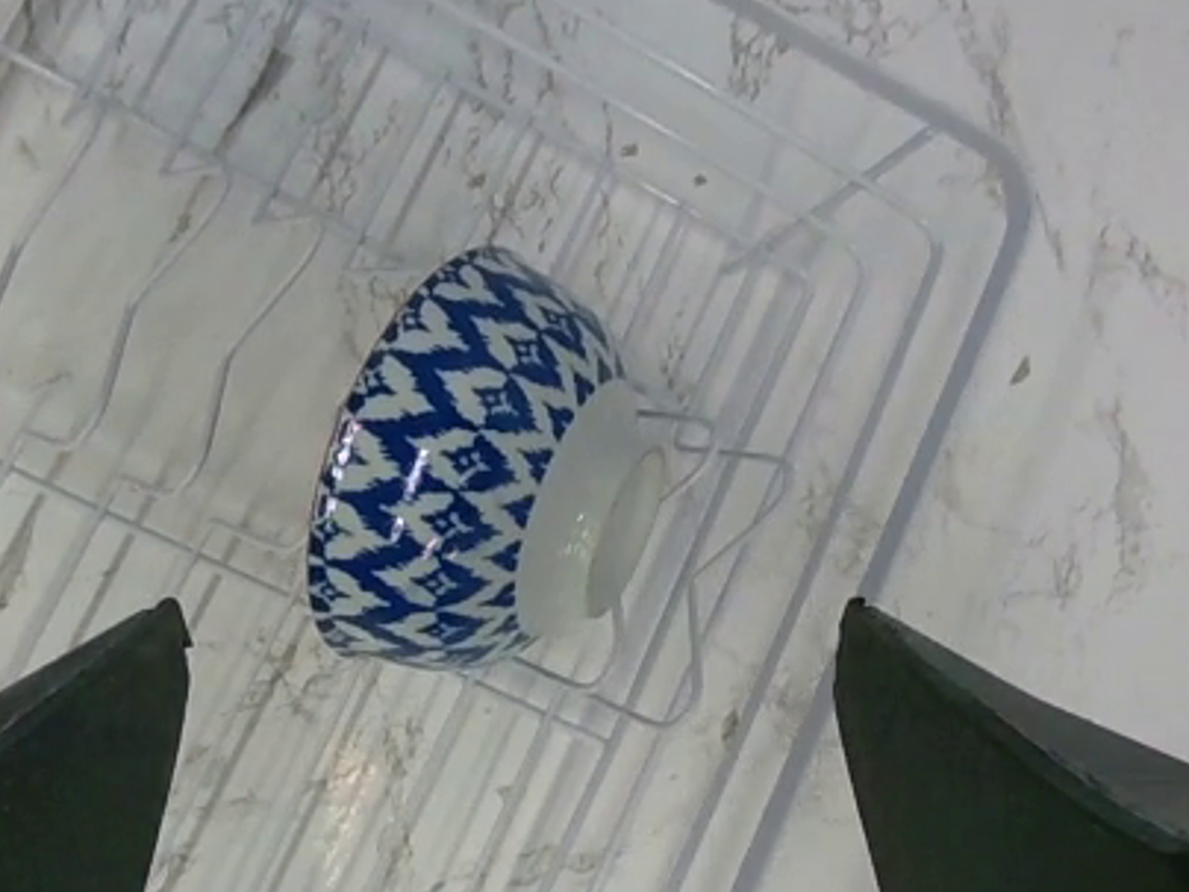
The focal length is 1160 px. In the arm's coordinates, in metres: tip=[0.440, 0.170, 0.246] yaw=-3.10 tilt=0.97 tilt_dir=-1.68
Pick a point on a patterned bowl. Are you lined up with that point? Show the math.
Patterned bowl: at (490, 490)
Going straight down, the gripper lands at: (395, 617)
Gap right in the image ~ 0.019 m
Gap up in the image ~ 0.029 m
Image right, in the arm's axes = (cos(yaw), sin(yaw)) = (cos(-3.10), sin(-3.10)) = (-0.999, -0.042)
Image up, in the arm's axes = (-sin(yaw), cos(yaw)) = (0.042, -0.999)
Move = gap right * image right + gap up * image up = 0.019 * (-0.999, -0.042) + 0.029 * (0.042, -0.999) = (-0.018, -0.030) m
Target = tip + move = (0.440, 0.170) + (-0.018, -0.030) = (0.422, 0.140) m
Length of the move = sqrt((-0.018)**2 + (-0.030)**2) = 0.035 m
Lined up (within 0.02 m)? 0.035 >= 0.02, so no
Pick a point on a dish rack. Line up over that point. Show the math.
Dish rack: at (7, 272)
Going straight down, the gripper lands at: (395, 617)
Gap right in the image ~ -0.110 m
Gap up in the image ~ 0.105 m
Image right, in the arm's axes = (cos(yaw), sin(yaw)) = (cos(-3.10), sin(-3.10)) = (-0.999, -0.042)
Image up, in the arm's axes = (-sin(yaw), cos(yaw)) = (0.042, -0.999)
Move = gap right * image right + gap up * image up = -0.110 * (-0.999, -0.042) + 0.105 * (0.042, -0.999) = (0.114, -0.100) m
Target = tip + move = (0.440, 0.170) + (0.114, -0.100) = (0.554, 0.070) m
Length of the move = sqrt(0.114**2 + (-0.100)**2) = 0.152 m
Already lined up (within 0.02 m)? 0.152 >= 0.02, so no
